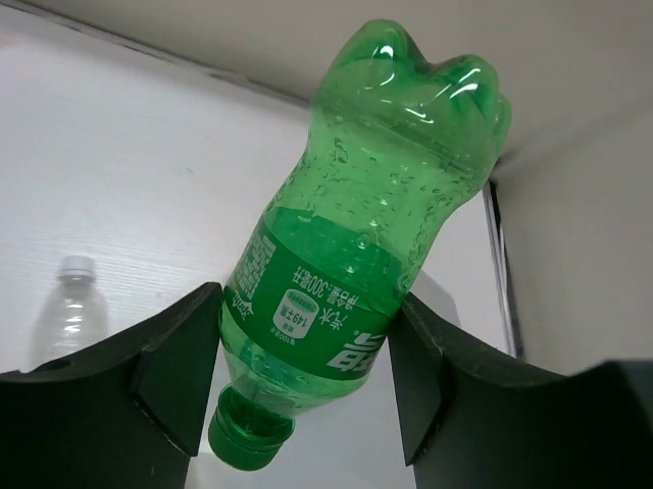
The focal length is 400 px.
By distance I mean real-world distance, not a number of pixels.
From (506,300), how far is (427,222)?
766 millimetres

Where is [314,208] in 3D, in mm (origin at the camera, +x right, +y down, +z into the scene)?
(-1, -12, 122)

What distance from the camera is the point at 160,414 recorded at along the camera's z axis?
9.0 cm

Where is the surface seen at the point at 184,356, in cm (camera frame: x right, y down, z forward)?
(-3.5, 2.8, 10.5)

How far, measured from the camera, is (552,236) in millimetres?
819

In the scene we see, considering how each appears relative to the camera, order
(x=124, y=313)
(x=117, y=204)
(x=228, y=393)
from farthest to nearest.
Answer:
1. (x=117, y=204)
2. (x=124, y=313)
3. (x=228, y=393)

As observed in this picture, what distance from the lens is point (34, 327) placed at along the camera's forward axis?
416mm

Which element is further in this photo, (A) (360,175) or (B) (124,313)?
(B) (124,313)

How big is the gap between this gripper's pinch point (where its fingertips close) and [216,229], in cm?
42.0

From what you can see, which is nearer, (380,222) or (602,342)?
(380,222)

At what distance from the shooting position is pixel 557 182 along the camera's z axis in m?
0.830

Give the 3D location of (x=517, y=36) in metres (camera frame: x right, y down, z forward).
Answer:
(0.276, -0.295, 0.550)

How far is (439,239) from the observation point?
0.755 m

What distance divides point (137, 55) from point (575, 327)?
87.2cm

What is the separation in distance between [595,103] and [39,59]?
83.9 centimetres

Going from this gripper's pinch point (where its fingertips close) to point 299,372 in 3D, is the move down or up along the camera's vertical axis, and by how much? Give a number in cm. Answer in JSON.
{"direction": "down", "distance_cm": 2.2}

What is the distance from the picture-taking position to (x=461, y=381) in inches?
2.77

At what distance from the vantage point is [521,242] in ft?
2.890

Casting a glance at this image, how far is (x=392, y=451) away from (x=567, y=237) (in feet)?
1.792

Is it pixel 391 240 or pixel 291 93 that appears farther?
pixel 291 93

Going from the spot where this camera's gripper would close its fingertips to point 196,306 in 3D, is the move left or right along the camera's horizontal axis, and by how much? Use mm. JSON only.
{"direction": "left", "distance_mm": 30}

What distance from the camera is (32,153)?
1.526 feet

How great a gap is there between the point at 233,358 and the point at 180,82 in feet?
1.848

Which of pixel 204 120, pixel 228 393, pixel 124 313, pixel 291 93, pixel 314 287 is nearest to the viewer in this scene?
pixel 314 287

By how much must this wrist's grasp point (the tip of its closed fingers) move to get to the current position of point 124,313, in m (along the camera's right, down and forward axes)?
(-0.219, 0.059, 0.312)

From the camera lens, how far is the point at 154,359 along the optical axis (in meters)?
0.087

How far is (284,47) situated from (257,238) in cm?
53.6
